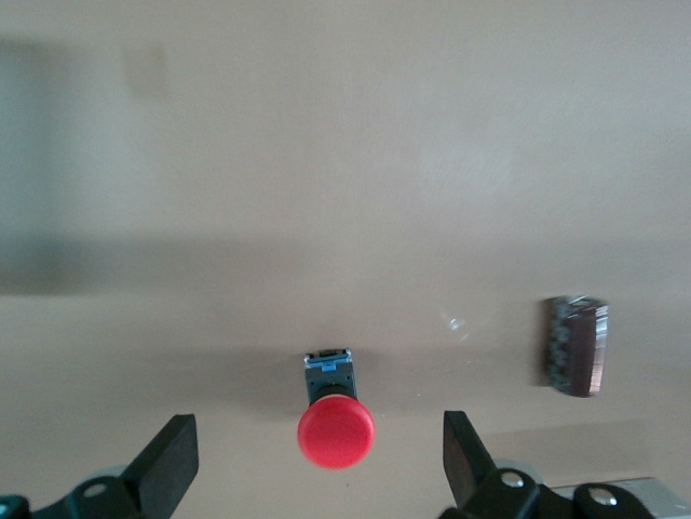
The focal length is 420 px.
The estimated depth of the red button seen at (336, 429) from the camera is 20.3 centimeters.
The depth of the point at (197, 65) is 24.2 centimeters.
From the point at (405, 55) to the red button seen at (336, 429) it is 21.6 centimeters.
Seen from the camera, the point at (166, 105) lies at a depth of 24.4 centimeters.
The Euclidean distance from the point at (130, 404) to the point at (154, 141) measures 16.7 centimeters.
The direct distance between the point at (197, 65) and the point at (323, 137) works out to 8.4 centimeters.
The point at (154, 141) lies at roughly 24.7 centimeters from the camera.
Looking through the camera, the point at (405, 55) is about 25.2 centimeters away.
